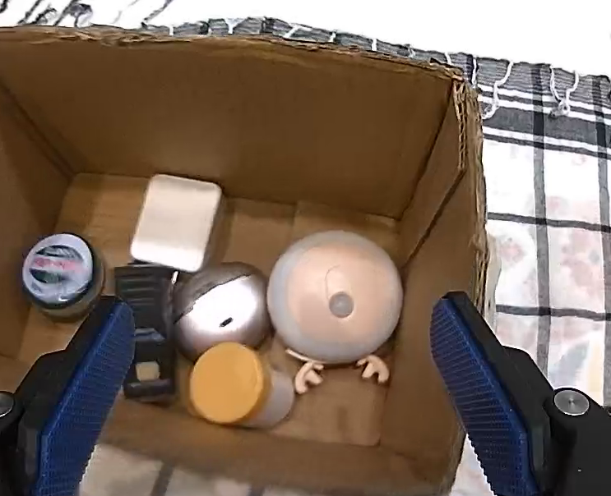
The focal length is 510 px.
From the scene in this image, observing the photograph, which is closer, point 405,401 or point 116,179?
point 405,401

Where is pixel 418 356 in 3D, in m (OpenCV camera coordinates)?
(0.050, 0.049, 0.218)

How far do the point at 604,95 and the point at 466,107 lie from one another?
0.853 feet

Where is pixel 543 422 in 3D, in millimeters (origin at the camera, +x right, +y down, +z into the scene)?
(40, 31, 76)

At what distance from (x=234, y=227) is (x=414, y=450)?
17.5 centimetres

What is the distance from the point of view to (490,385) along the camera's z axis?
0.087 metres

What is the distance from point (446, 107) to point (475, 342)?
0.396 feet

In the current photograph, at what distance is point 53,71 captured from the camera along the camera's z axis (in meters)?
0.208

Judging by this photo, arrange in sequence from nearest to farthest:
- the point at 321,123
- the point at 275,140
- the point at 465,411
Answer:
the point at 465,411, the point at 321,123, the point at 275,140

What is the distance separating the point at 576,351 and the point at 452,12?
0.278m

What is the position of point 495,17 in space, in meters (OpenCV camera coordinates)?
(0.162, -0.186, 0.370)

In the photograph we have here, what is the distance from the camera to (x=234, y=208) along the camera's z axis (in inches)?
12.26

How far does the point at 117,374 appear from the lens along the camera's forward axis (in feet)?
0.343

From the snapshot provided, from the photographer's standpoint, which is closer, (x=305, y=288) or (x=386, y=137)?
(x=386, y=137)

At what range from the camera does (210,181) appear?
297mm

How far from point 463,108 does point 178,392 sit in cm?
21.0

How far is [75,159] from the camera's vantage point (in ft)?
0.988

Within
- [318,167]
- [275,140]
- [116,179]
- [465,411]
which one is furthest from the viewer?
[116,179]

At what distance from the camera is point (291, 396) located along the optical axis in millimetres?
264

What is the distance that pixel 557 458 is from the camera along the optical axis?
0.072 meters

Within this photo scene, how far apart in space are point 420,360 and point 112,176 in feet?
0.736

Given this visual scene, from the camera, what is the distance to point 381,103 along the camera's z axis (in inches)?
7.78

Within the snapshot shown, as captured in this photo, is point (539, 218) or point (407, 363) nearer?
point (407, 363)
